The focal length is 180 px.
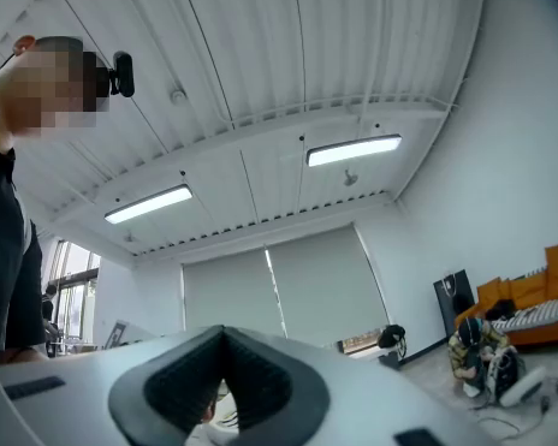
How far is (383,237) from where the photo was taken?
350.5 cm

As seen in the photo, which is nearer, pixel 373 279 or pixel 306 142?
pixel 306 142

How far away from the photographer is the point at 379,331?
2800 mm

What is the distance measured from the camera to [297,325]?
2.889m

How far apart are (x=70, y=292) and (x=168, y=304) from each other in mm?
4061

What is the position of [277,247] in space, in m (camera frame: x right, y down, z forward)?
(-0.029, 0.472, 3.572)

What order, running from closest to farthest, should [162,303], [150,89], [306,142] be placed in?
[150,89] → [306,142] → [162,303]

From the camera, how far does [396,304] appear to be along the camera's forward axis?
2917 mm

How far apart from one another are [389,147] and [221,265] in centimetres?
331.4

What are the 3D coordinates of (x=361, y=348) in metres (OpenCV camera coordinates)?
(1.518, 2.066, 2.691)

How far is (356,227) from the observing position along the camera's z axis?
364.3 cm

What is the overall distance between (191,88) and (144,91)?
416 millimetres

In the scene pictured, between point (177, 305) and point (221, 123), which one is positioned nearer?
point (221, 123)

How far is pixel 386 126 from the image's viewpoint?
2.254 metres

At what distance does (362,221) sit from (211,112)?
3315mm

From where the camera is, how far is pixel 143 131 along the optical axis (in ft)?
4.506

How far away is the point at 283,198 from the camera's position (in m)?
3.045

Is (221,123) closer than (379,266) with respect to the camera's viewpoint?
Yes

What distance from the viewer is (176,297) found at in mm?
2970

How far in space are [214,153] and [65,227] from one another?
2621mm

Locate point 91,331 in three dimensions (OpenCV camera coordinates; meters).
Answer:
(-4.621, 2.783, 2.526)

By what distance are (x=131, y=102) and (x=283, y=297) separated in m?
3.440

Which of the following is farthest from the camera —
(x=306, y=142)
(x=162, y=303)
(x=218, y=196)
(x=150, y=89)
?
(x=162, y=303)
